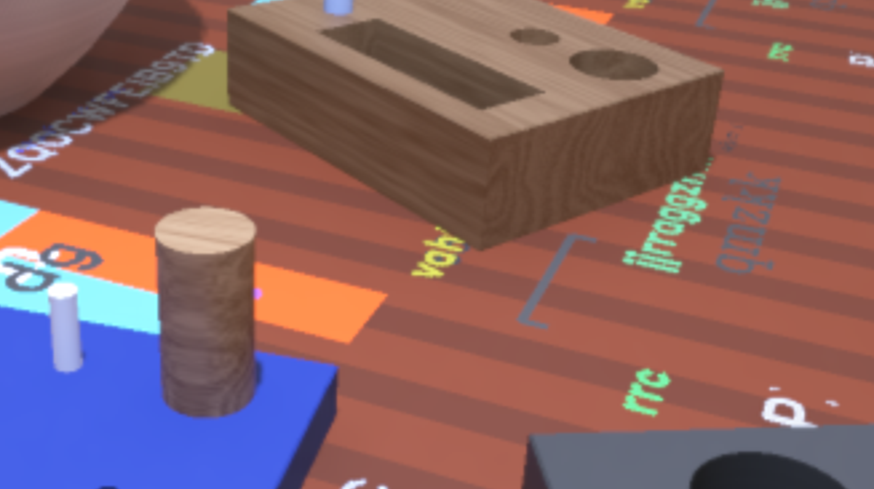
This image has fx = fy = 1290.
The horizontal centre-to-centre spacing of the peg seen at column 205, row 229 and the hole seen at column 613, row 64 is 18 cm.
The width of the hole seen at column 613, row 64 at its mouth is 3 cm.
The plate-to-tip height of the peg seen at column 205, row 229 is 4 cm.
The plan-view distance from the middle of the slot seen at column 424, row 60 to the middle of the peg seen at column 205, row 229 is 16 cm.
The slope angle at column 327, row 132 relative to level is 90°.
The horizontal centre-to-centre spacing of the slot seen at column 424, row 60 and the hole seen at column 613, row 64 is 6 cm.
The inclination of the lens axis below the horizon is 28°.
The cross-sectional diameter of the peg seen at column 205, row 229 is 2 cm.
